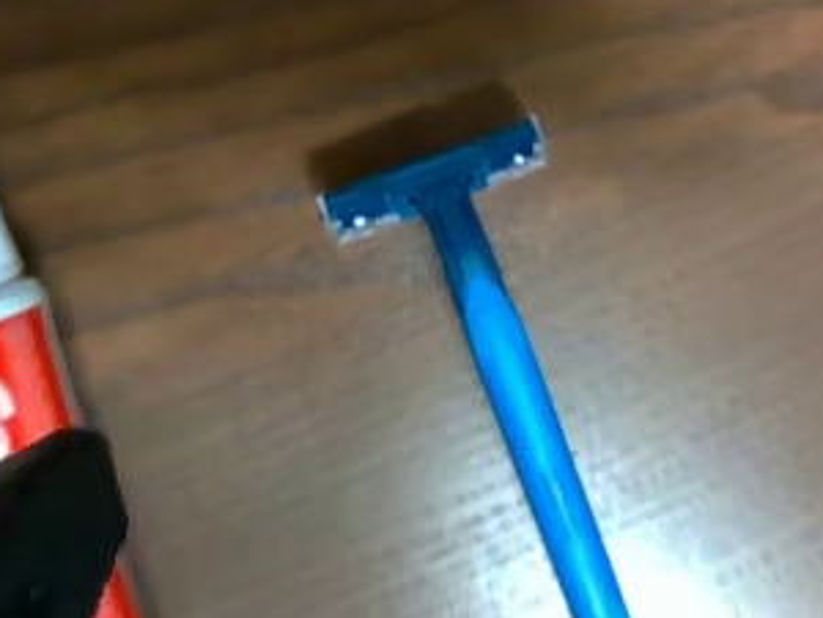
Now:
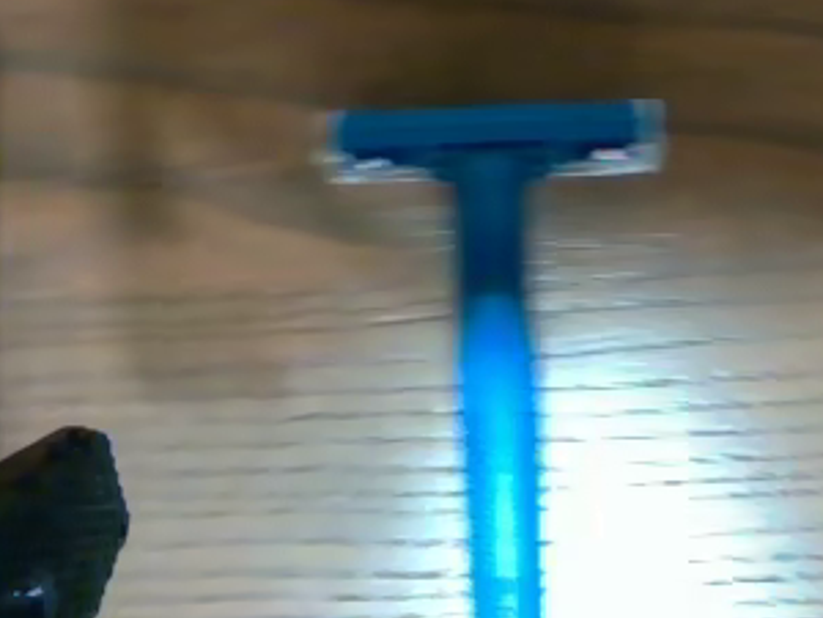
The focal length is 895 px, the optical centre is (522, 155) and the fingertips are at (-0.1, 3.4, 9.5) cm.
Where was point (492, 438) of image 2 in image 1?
[510, 387]
